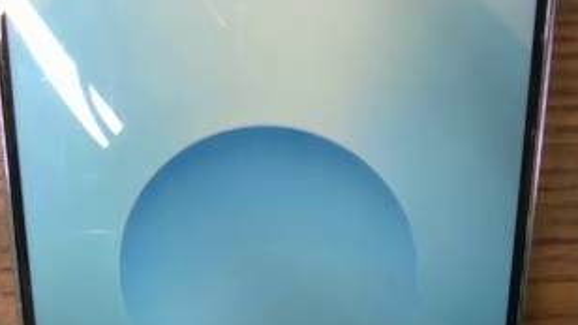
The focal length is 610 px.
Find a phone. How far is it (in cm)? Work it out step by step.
Position in the image: (271, 66)
Edges: (14, 237), (528, 237)
Size in pixels = 528 - 14 = 514 px
True size ≈ 7.0 cm
Distance from the camera = focal length * true size / size in pixels = 610 * 7.0 / 514 = 8.3 cm
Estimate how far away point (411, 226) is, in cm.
8.3
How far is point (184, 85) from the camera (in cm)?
7.8
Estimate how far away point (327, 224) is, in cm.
8.2
